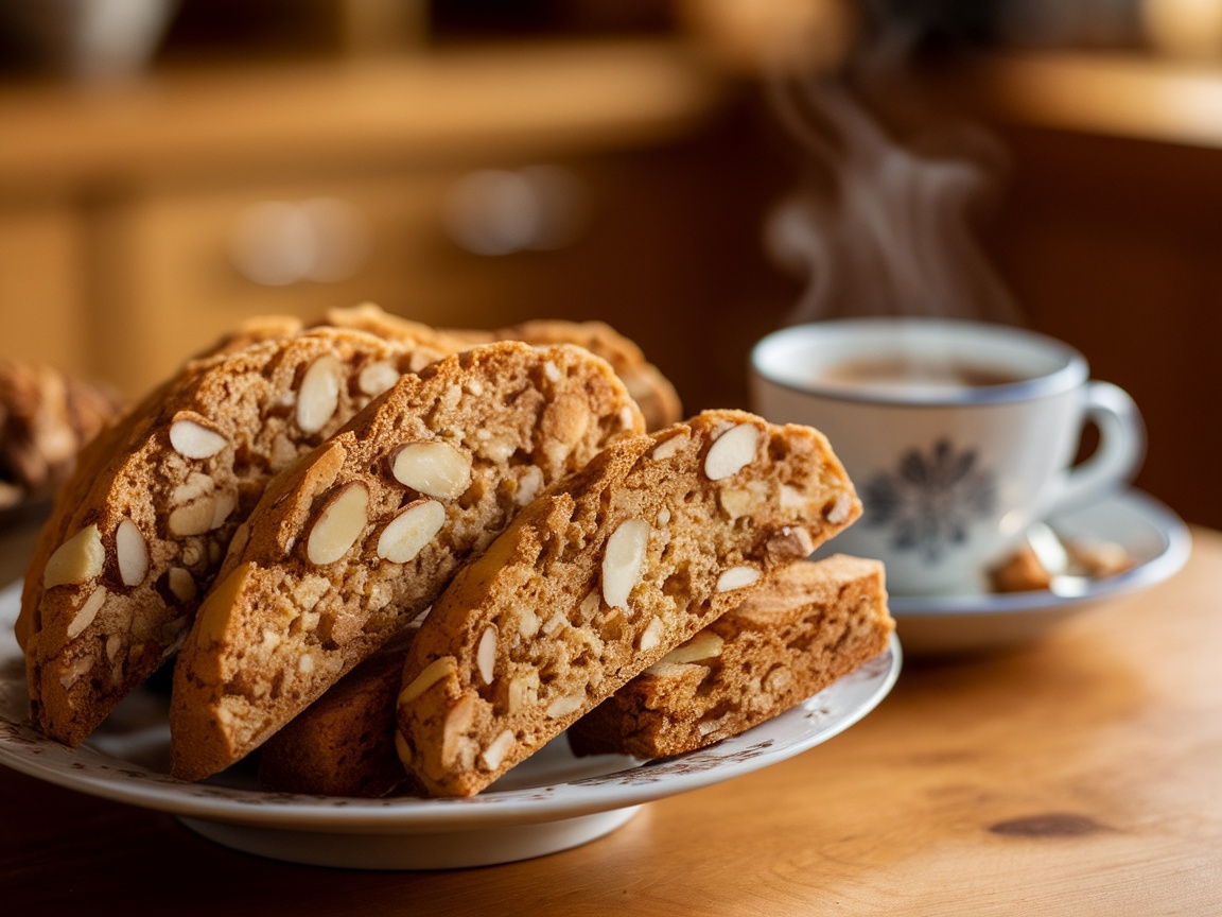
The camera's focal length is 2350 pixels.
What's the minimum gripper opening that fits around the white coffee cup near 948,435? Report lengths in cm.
10.7 cm
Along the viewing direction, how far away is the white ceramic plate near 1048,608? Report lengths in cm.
59.6 cm
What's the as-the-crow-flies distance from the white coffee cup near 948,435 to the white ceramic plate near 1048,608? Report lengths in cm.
6.5 cm
